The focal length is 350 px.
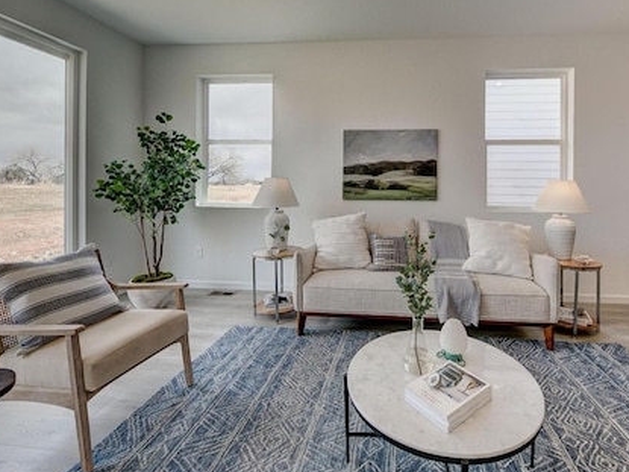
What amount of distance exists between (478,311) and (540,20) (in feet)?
8.53

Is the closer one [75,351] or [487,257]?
[75,351]

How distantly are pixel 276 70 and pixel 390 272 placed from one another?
2.45 meters

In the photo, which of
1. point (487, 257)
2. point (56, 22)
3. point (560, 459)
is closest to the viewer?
point (560, 459)

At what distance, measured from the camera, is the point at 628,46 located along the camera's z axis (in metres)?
2.75

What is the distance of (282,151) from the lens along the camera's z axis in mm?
3769

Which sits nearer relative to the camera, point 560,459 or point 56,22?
point 560,459

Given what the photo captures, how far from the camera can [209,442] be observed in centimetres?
173

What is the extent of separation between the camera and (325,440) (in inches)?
65.1

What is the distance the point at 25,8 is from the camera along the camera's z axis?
2.86 metres

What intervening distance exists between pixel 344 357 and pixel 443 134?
2317mm

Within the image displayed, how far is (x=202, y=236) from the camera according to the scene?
13.5ft

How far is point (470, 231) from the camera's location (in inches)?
112

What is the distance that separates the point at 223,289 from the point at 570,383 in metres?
3.28

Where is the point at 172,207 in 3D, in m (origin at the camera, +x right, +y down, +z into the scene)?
(-1.24, -0.30, 3.45)

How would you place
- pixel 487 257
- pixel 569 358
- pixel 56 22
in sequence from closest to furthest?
pixel 569 358
pixel 487 257
pixel 56 22

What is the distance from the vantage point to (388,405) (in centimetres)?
125

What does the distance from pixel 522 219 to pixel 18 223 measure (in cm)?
436

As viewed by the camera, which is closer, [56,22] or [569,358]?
[569,358]

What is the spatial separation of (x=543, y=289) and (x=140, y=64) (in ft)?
14.7

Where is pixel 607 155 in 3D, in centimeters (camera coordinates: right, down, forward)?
(286, -78, 291)

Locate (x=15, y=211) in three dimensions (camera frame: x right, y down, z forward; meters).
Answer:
(-2.24, -0.23, 3.11)

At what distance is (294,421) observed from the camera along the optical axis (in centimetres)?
181
